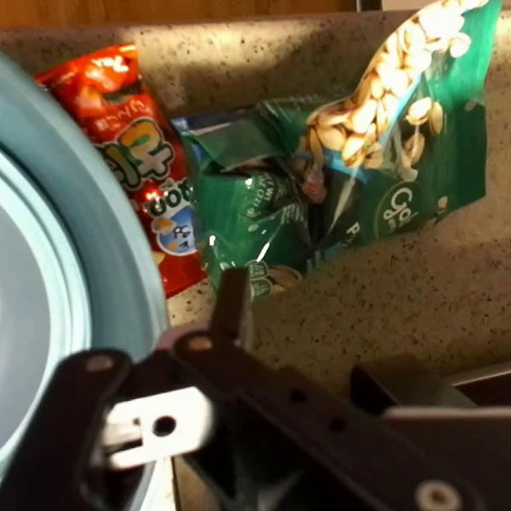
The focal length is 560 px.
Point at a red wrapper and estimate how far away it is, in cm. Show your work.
Location: (98, 88)
Edges: (82, 57), (195, 245)
Size in the image = sqrt((195 - 82)**2 + (245 - 57)**2) = 219 px
Real size ~ 10.9 cm
Distance from the camera = focal length * real size / size in the image = 560 * 10.9 / 219 = 27.9 cm
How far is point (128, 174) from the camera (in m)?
0.287
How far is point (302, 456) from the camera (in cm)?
8.1
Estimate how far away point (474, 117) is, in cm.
34.3
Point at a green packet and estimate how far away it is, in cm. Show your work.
Location: (324, 175)
Edges: (195, 221), (482, 91)
Size in the image = sqrt((482 - 195)**2 + (221 - 91)**2) = 315 px
Real size ~ 18.6 cm
Distance from the camera = focal length * real size / size in the image = 560 * 18.6 / 315 = 33.1 cm
